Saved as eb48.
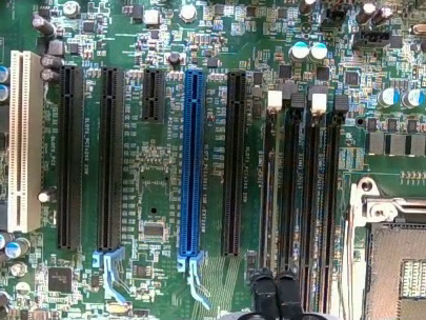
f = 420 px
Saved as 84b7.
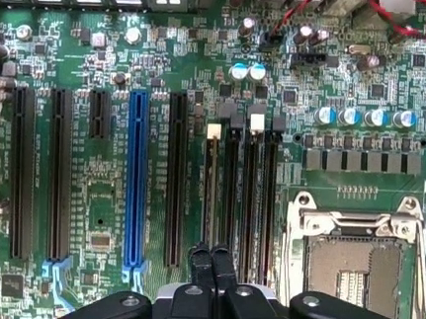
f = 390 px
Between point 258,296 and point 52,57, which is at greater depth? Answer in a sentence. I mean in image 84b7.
Point 52,57 is further away.
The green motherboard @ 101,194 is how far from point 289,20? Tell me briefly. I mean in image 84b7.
About 13.4 centimeters apart.
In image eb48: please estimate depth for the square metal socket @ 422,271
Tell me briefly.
20.1 centimeters.
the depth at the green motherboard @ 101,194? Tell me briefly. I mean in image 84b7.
About 20.3 centimeters from the camera.
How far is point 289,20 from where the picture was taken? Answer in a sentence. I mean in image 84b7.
That's 20.3 centimeters.
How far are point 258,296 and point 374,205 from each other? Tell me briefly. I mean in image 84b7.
Around 12.2 centimeters, point to point.
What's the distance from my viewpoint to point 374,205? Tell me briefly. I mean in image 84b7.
Somewhere near 21.2 centimeters.
